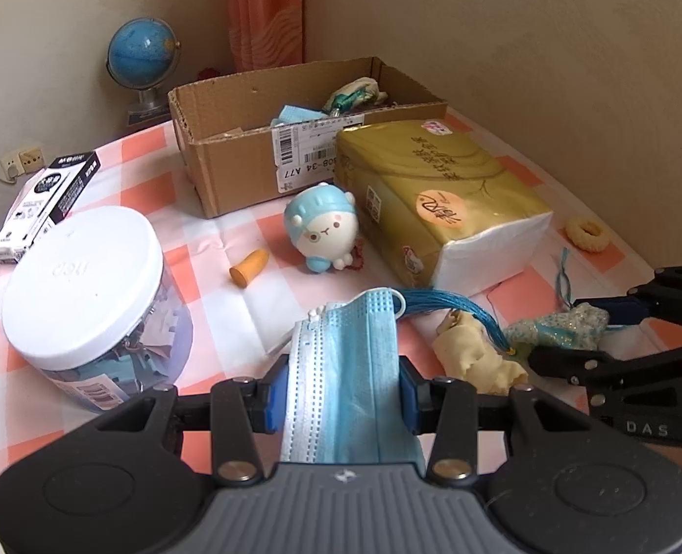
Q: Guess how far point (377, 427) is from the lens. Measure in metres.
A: 0.117 m.
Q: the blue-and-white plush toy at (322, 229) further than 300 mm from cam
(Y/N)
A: N.
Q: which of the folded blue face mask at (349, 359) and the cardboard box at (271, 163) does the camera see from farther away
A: The cardboard box.
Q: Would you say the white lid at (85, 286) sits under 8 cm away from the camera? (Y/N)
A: N.
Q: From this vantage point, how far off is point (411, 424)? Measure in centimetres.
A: 10.4 cm.
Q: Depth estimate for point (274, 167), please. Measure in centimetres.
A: 26.3 cm.
